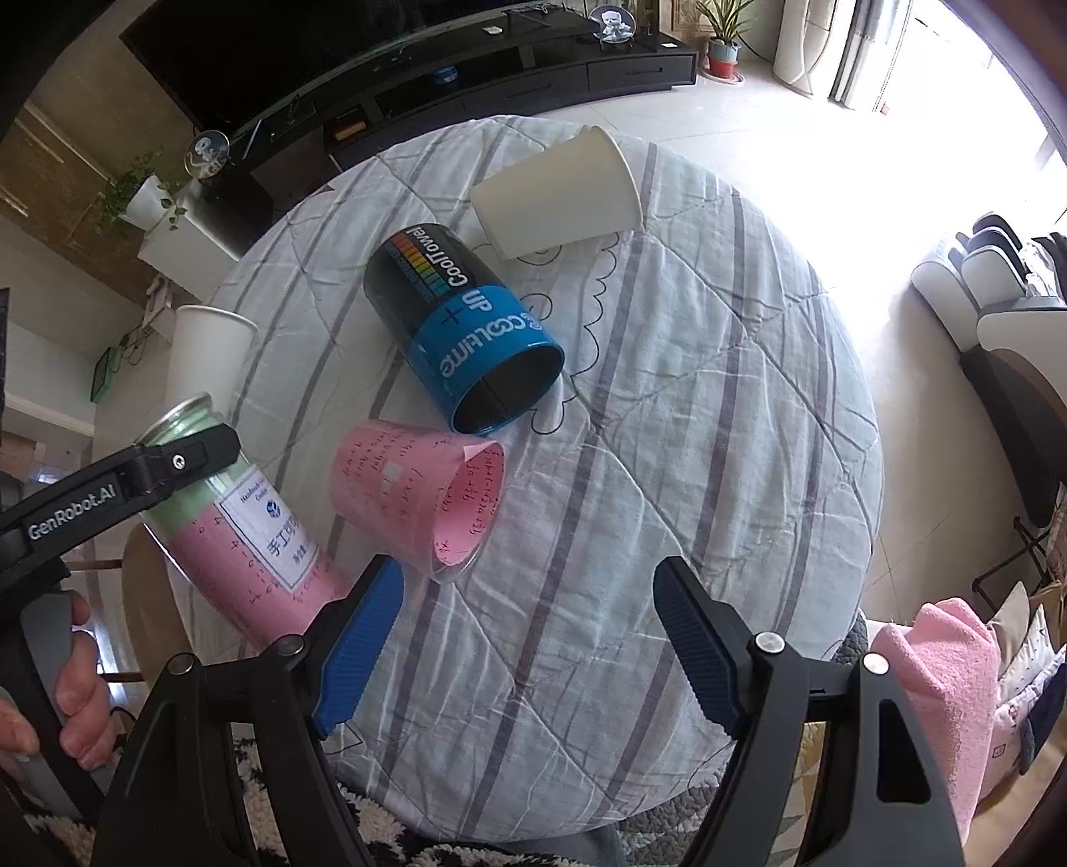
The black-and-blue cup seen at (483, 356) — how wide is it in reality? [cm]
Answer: 5.7
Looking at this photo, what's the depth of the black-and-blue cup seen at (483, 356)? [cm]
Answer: 16.6
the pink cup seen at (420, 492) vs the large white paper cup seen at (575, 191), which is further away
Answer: large white paper cup
